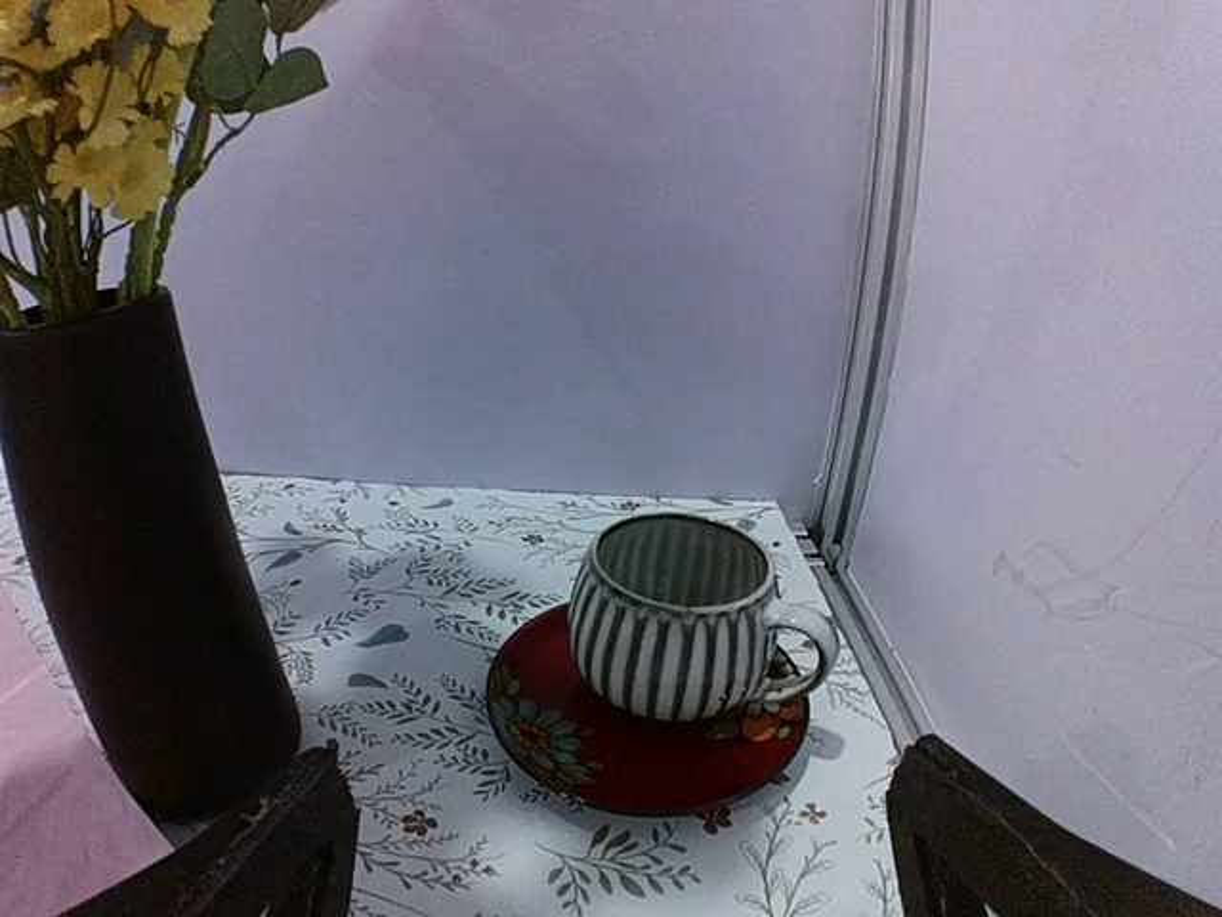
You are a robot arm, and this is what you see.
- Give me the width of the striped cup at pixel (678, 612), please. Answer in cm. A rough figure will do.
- 11 centimeters
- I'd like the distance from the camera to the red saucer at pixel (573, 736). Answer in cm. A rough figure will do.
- 29 centimeters
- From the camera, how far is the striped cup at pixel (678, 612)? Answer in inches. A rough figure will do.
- 10 inches
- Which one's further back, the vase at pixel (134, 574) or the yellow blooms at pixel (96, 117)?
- the vase
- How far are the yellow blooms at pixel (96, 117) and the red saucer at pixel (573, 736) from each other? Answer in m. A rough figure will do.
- 0.30 meters
